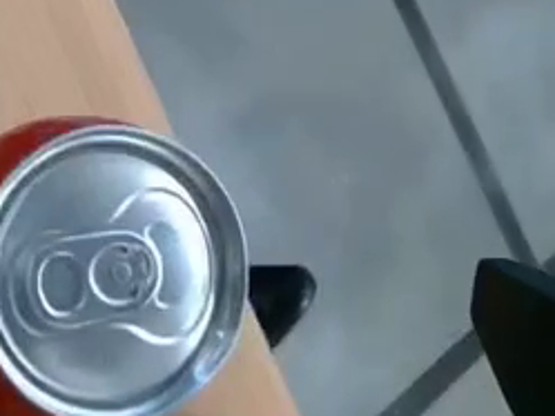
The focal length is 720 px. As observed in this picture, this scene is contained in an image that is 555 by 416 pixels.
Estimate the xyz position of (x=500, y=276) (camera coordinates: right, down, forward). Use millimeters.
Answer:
(30, 9, 108)

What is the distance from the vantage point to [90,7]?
26.0 centimetres

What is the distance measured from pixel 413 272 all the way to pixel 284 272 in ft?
4.35

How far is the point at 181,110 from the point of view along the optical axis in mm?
1420

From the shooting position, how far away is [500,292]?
4.25 inches

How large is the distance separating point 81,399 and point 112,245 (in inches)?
1.05

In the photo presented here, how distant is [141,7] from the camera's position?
4.561 ft

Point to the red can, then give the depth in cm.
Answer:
(99, 276), 12.4 cm

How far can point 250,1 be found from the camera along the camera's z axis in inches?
60.98

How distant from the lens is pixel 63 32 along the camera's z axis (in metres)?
0.25

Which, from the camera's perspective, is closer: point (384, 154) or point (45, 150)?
point (45, 150)

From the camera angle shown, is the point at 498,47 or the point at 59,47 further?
the point at 498,47

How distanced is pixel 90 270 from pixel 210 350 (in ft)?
0.09

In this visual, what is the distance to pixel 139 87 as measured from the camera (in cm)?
26.9

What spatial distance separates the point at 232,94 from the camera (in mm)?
1497

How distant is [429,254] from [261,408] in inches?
60.56

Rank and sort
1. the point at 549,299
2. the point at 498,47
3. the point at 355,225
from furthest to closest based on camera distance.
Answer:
the point at 498,47 > the point at 355,225 > the point at 549,299

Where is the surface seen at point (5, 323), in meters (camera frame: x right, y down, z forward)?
(-0.045, 0.019, 0.114)
